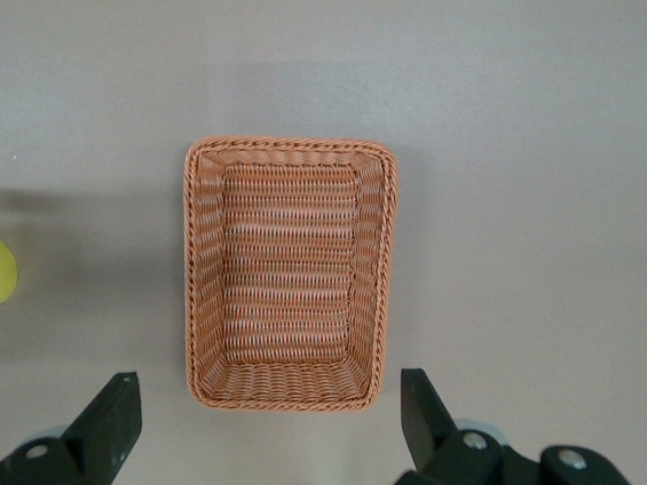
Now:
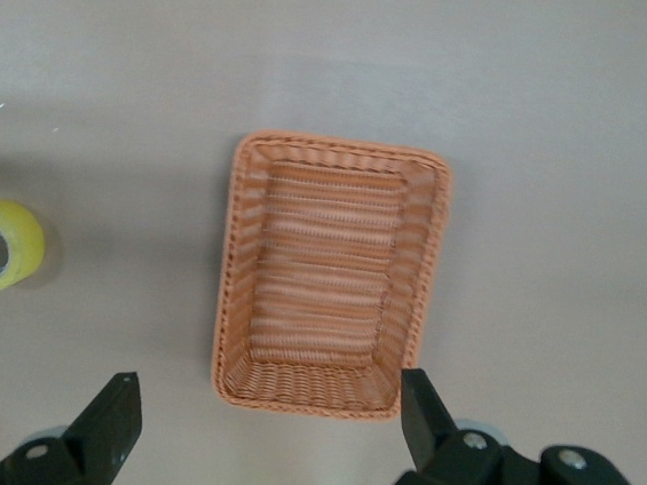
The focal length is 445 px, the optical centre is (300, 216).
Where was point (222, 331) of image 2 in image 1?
[192, 336]
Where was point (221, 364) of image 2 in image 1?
[195, 368]
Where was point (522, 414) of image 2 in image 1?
[502, 391]
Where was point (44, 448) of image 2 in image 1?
on the gripper
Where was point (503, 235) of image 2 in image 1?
[460, 216]
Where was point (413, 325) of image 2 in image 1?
[378, 312]
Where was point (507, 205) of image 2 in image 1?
[461, 186]
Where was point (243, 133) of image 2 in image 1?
[192, 142]
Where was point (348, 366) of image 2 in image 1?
[323, 359]
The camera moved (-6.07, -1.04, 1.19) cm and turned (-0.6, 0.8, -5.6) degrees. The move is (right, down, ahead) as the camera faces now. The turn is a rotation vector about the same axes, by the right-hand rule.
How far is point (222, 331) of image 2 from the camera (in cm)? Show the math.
In image 1: (192, 336)
Lens distortion: small
Without the rotation = (192, 336) rotated by (0.6, -0.8, 5.6) degrees = (175, 320)
Shift in x = 175 − 222 = -47 px
Pixels from centre = 175 − 300 = -125 px
Depth = (focal length × move right − pixels from centre × move ahead) ÷ shift = (445 × (-6.07) − (-125) × 1.19) ÷ (-47) = (-2701.15 − (-148.75)) ÷ (-47) = -2552.4 ÷ (-47) = 54.3 cm
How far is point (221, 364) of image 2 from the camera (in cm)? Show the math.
In image 1: (195, 368)
Lens distortion: small
Without the rotation = (195, 368) rotated by (0.6, -0.8, 5.6) degrees = (175, 352)
Shift in x = 175 − 221 = -46 px
Pixels from centre = 175 − 300 = -125 px
Depth = (focal length × move right − pixels from centre × move ahead) ÷ shift = (445 × (-6.07) − (-125) × 1.19) ÷ (-46) = (-2701.15 − (-148.75)) ÷ (-46) = -2552.4 ÷ (-46) = 55.5 cm
